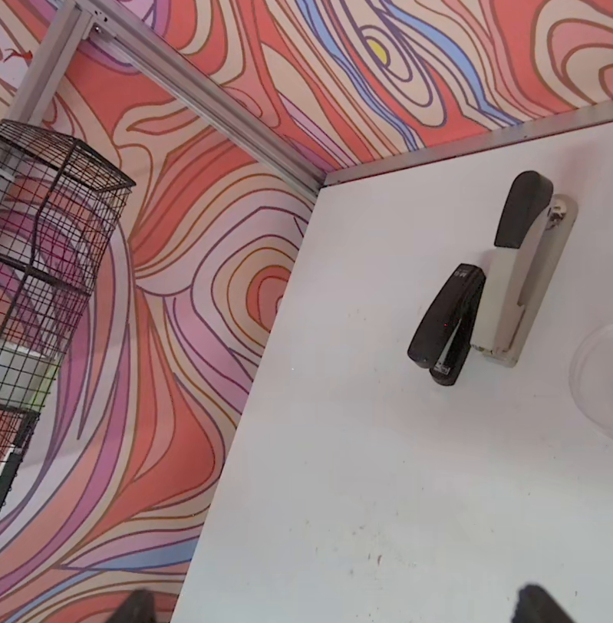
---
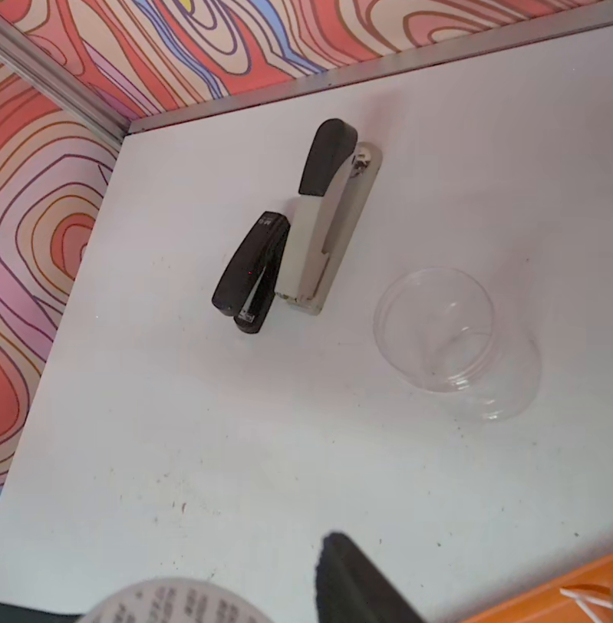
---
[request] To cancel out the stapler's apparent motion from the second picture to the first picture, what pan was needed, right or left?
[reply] right
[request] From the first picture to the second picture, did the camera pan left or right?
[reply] right
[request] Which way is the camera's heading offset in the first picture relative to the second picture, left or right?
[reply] left
